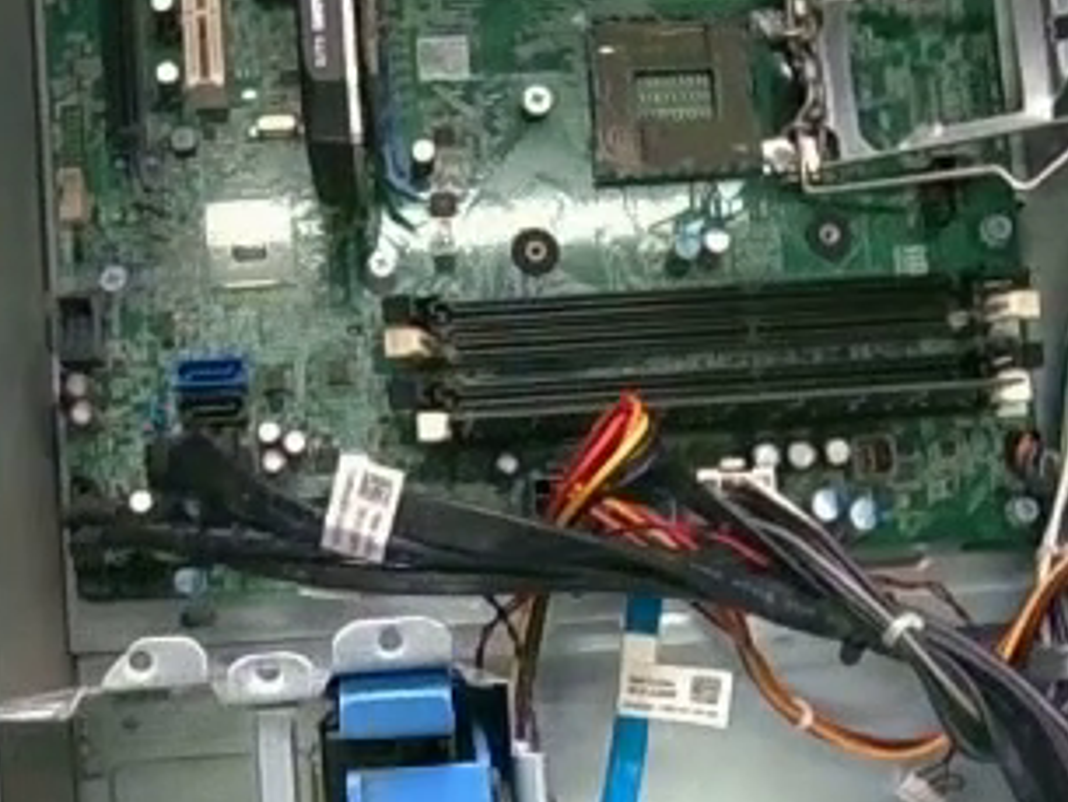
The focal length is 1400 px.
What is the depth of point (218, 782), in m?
0.352
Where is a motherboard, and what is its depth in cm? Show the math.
Position in the image: (534, 61)
Endpoints: (50, 126), (1045, 126)
Span in the image = 1045 - 50 = 995 px
Physical span ≈ 24.3 cm
Depth = focal length · physical span / span in the image = 1400 · 24.3 / 995 = 34.2 cm
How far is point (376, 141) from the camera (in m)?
0.333
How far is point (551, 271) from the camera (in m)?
0.349
